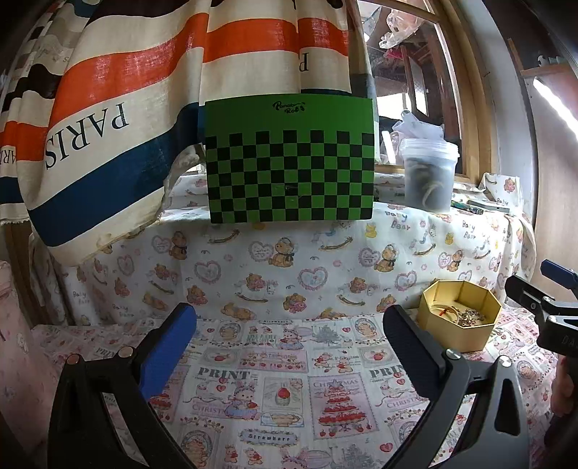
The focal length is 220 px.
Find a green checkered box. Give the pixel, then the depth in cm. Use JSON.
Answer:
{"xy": [289, 162], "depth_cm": 20.9}

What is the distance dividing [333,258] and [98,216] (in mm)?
304

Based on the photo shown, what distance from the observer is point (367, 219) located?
252 millimetres

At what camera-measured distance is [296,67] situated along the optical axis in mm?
273

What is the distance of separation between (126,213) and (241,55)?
0.922 ft

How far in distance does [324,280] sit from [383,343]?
0.367 feet

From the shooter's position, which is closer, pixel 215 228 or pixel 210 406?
pixel 210 406

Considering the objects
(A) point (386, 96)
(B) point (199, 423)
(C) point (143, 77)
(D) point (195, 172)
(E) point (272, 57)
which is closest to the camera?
(B) point (199, 423)

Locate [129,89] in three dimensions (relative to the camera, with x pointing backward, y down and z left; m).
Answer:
(-0.177, -0.193, 0.200)

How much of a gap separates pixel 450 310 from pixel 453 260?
78 mm

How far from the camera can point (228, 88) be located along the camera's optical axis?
0.27 m

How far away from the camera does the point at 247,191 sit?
0.22m

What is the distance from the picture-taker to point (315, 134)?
199mm

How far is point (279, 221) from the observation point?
25.1cm

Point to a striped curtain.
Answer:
[108,126]

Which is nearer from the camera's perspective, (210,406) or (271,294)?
(210,406)

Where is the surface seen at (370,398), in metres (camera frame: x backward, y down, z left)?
(-0.158, 0.147, -0.078)

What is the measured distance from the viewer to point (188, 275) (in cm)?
27.0

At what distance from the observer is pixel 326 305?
0.29 meters
